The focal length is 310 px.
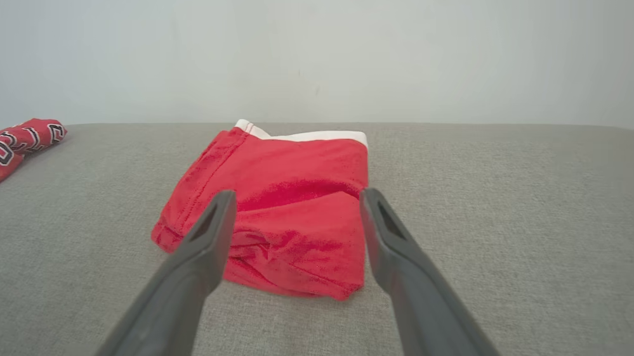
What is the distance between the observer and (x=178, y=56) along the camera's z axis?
612 millimetres

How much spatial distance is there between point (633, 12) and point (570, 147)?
28.7 cm

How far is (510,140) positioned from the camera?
0.367 m

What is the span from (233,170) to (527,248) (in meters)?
0.234

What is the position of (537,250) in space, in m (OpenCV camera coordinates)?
(0.159, 0.052, 0.221)

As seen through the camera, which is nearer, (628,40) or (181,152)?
(181,152)

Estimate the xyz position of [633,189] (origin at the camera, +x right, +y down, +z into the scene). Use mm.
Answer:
(289, 10, 275)

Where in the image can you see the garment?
[283, 173]

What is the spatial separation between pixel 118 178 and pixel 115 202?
4.8 centimetres

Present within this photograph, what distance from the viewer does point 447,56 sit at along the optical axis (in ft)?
1.707

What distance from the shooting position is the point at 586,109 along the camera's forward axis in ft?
1.691

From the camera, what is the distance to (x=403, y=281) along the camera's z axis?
74 millimetres

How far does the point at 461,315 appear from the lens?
0.064 meters

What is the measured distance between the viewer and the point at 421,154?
34.3 cm

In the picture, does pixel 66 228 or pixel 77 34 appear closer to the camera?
pixel 66 228

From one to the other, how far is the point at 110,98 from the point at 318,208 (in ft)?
2.279

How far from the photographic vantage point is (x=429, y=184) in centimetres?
29.4

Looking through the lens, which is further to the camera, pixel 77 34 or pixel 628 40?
pixel 77 34
